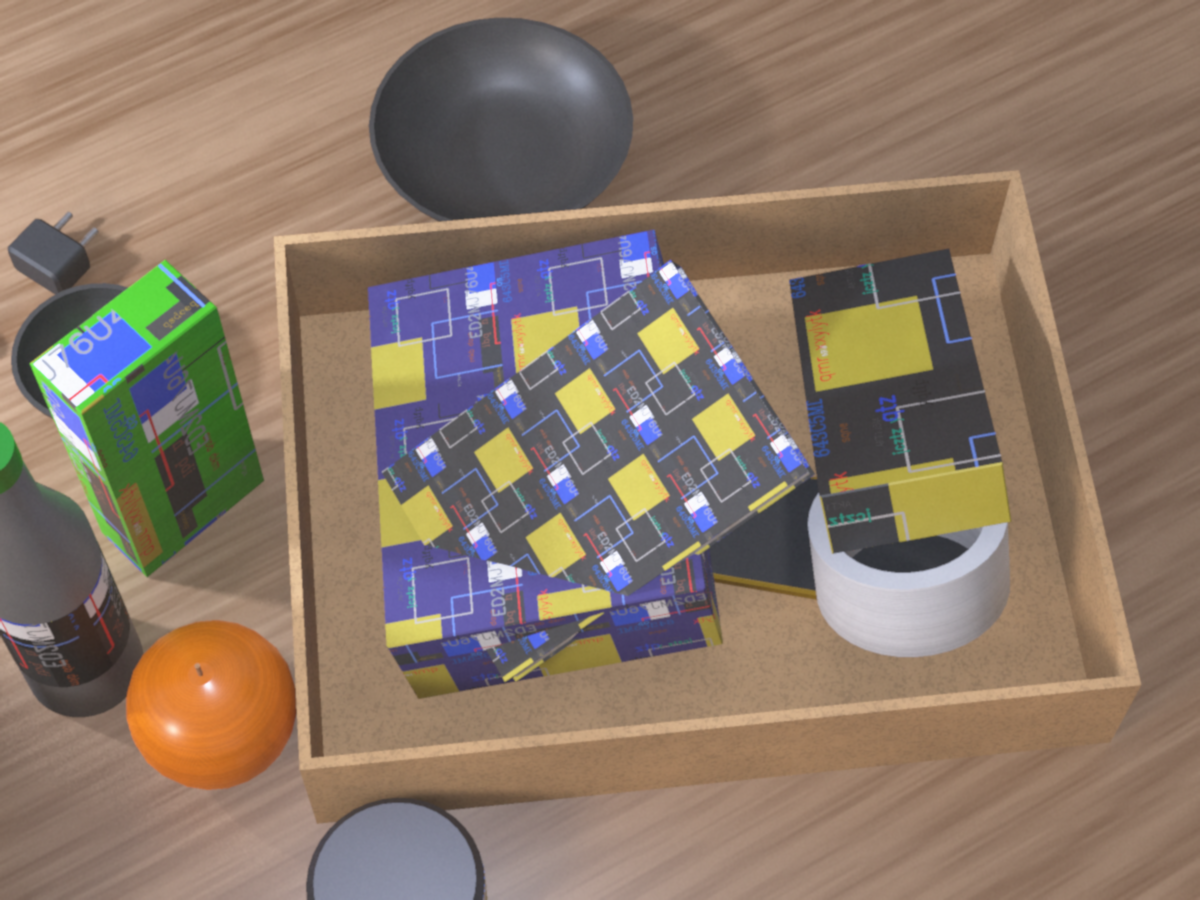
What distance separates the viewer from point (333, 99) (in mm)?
1351

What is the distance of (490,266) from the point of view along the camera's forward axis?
1.21m

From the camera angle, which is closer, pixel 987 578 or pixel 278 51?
pixel 987 578

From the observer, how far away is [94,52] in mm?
1367

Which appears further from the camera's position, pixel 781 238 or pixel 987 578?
pixel 781 238

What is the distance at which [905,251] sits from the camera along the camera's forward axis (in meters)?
1.28

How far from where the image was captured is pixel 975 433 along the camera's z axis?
43.61 inches

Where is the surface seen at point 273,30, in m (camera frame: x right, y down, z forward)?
(-0.195, -0.251, 1.375)

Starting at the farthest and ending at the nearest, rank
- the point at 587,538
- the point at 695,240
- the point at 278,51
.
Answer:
the point at 278,51 → the point at 695,240 → the point at 587,538

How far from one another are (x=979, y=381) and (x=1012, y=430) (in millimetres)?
111

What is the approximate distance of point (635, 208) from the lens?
1.22m

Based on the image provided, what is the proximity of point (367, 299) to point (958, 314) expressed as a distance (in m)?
0.32

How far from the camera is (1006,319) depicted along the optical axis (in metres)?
1.27

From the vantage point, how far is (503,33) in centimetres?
133.9

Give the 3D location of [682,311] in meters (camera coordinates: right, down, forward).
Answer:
(0.039, -0.066, 1.091)

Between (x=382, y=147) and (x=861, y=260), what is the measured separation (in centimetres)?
27.8

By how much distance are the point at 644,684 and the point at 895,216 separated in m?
0.29
